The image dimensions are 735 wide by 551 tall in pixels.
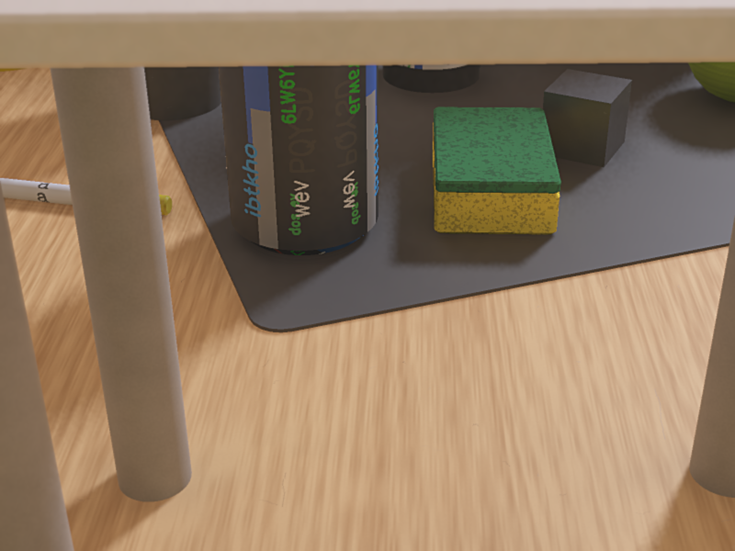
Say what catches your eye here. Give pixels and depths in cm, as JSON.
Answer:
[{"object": "sponge", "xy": [494, 172], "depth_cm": 52.2}, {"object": "block", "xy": [587, 116], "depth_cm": 58.0}]

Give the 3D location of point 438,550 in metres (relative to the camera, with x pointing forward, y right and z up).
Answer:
(0.357, 0.023, -0.087)

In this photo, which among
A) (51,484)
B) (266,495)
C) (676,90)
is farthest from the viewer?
(676,90)

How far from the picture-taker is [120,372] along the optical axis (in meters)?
0.350

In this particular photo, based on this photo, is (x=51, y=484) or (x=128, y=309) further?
(x=128, y=309)

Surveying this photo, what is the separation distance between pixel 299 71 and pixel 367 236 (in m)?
0.098

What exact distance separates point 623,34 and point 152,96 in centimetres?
50.9

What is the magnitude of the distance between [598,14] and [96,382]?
12.58 inches

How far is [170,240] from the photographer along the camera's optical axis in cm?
53.1

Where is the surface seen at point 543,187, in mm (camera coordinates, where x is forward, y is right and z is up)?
(513, 80, 40)

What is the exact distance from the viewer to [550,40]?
0.159 meters

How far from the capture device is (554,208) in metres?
0.519

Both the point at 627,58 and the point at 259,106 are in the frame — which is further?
the point at 259,106

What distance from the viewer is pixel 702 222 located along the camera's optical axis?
1.761 ft

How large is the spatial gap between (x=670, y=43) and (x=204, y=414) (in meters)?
0.291

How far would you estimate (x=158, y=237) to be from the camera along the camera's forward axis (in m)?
0.335

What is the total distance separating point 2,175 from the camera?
0.591 metres

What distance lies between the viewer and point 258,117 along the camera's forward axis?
476 mm
